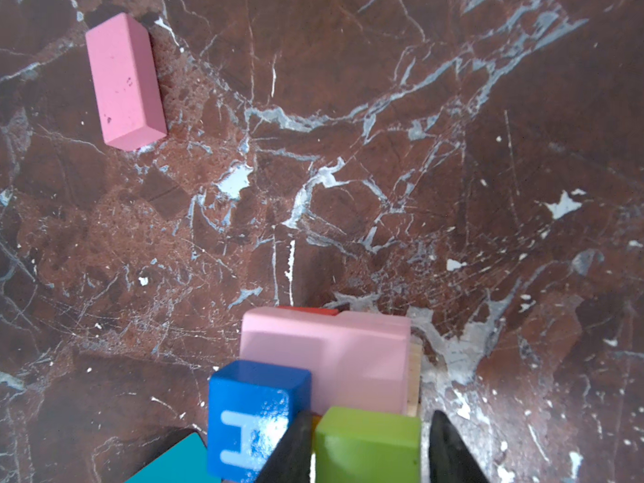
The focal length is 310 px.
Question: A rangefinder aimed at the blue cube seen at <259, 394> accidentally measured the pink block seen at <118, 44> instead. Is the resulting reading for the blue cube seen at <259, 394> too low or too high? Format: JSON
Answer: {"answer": "too high"}

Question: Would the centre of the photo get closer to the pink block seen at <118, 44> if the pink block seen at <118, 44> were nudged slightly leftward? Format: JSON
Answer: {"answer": "no"}

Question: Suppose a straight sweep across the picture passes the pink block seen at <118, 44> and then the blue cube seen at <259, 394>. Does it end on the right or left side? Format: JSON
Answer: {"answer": "right"}

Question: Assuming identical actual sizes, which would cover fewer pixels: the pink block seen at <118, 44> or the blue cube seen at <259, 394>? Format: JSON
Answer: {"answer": "the pink block"}

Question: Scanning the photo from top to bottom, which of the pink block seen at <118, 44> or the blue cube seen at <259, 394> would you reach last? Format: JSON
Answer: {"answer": "the blue cube"}

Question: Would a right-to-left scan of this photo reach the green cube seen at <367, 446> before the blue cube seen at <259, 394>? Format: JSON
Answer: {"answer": "yes"}

